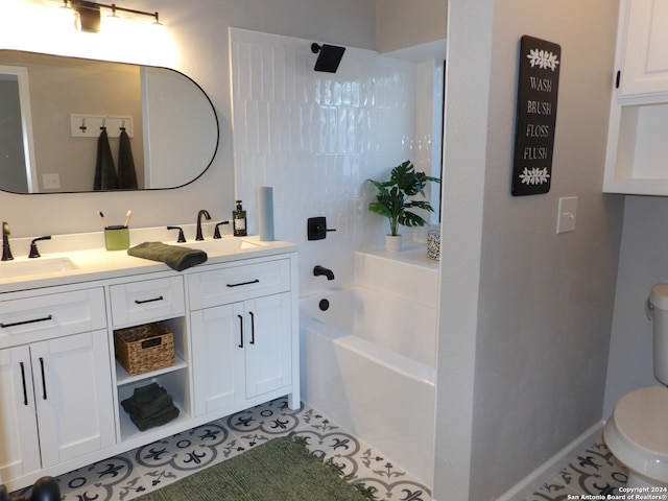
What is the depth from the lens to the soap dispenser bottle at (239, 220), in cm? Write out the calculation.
Edges: (239, 199), (240, 236)
Real span parallel to the image plane ≈ 20.2 cm
Span in pixels = √((240 − 239)² + (236 − 199)²) = 37 px
Focal length ≈ 500 px
Depth = focal length × real span / span in pixels = 500 × 20.2 / 37 = 273.0 cm
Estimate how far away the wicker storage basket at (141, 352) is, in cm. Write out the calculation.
Edges: (114, 355), (174, 342)
Real span parallel to the image plane ≈ 26.7 cm
Span in pixels = √((174 − 114)² + (355 − 342)²) = 61 px
Depth = focal length × real span / span in pixels = 500 × 26.7 / 61 = 218.9 cm
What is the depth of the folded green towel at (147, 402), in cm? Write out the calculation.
Edges: (123, 409), (168, 393)
Real span parallel to the image plane ≈ 21.6 cm
Span in pixels = √((168 − 123)² + (409 − 393)²) = 48 px
Depth = focal length × real span / span in pixels = 500 × 21.6 / 48 = 225.0 cm
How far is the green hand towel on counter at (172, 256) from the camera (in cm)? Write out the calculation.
Edges: (128, 248), (205, 262)
Real span parallel to the image plane ≈ 32.9 cm
Span in pixels = √((205 − 128)² + (262 − 248)²) = 78 px
Depth = focal length × real span / span in pixels = 500 × 32.9 / 78 = 210.9 cm
